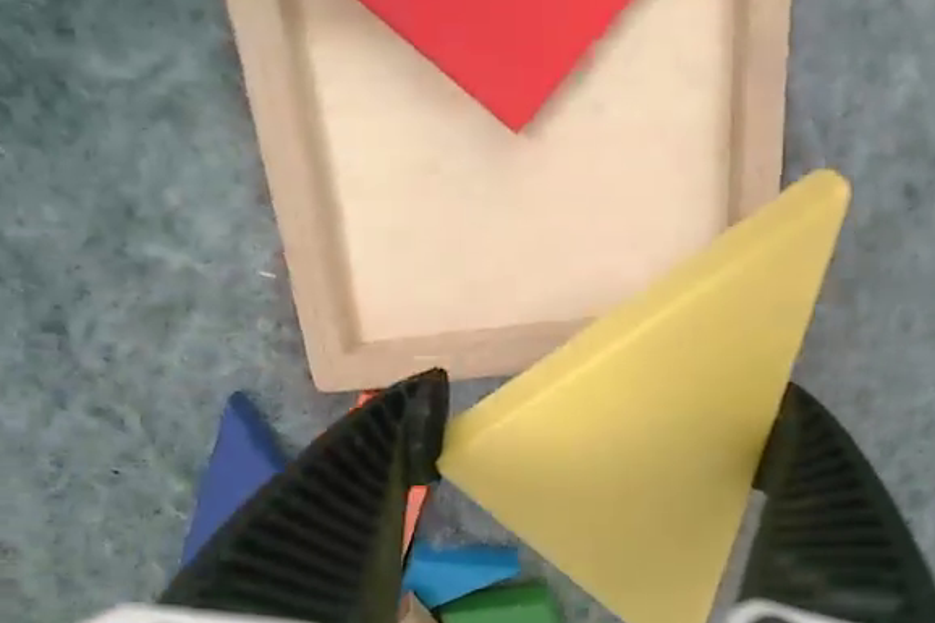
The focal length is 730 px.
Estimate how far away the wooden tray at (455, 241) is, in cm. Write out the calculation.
Real size ≈ 12.5 cm
Edge pixels: (259, 139), (782, 139)
Size in the image = 782 − 259 = 523 px
Depth = focal length × real size / size in the image = 730 × 12.5 / 523 = 17.4 cm
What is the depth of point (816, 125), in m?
0.188
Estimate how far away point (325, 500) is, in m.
0.094
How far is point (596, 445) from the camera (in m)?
0.114
